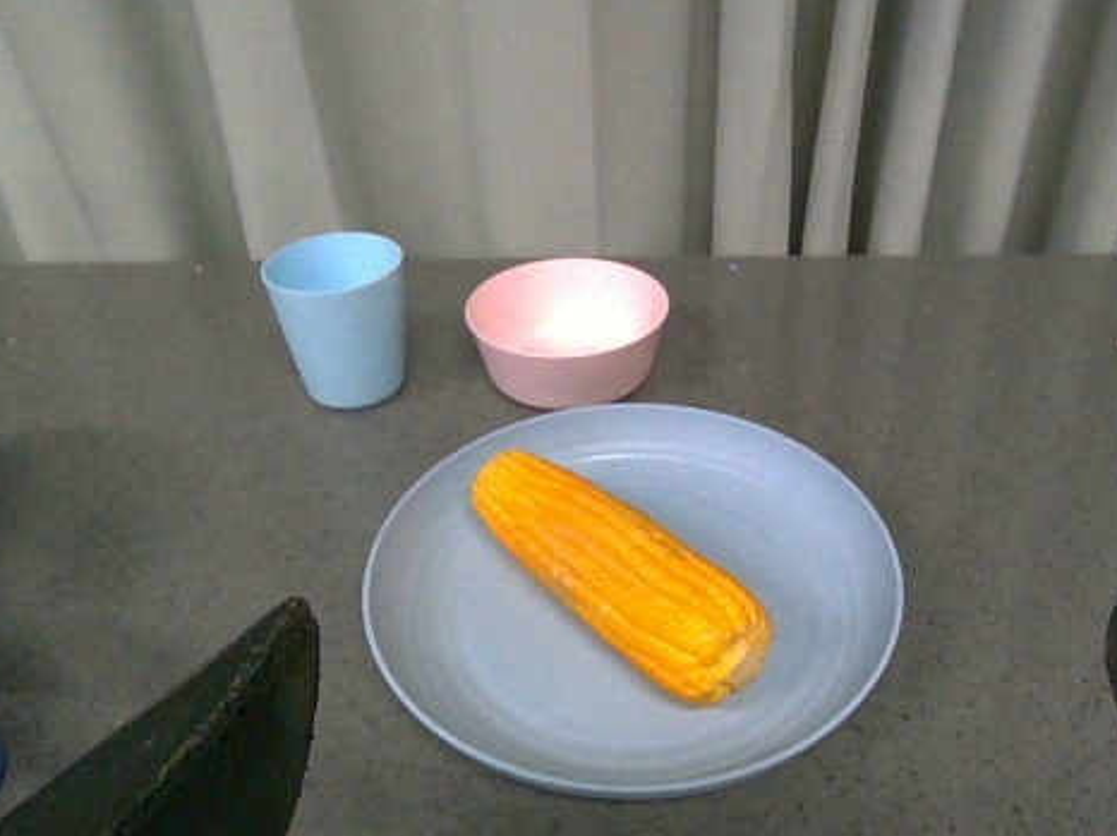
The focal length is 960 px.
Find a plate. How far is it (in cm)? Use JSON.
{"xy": [463, 635], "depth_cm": 39.1}
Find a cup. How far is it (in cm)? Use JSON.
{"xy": [336, 317], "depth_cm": 50.4}
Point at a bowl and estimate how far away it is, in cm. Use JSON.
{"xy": [566, 329], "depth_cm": 60.6}
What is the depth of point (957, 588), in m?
0.425
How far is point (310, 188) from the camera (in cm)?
67.3
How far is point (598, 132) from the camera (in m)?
0.660
